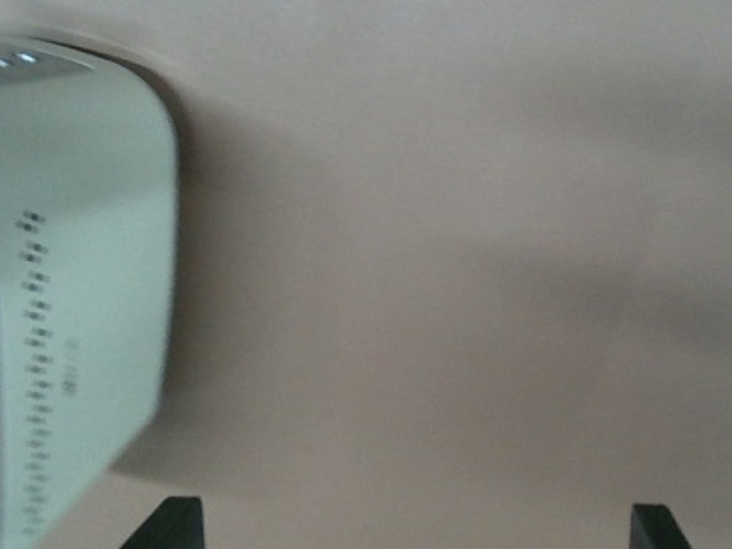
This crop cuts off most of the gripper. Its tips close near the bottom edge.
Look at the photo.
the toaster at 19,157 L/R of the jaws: Left
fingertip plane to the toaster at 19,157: 130mm
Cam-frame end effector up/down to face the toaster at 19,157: Up
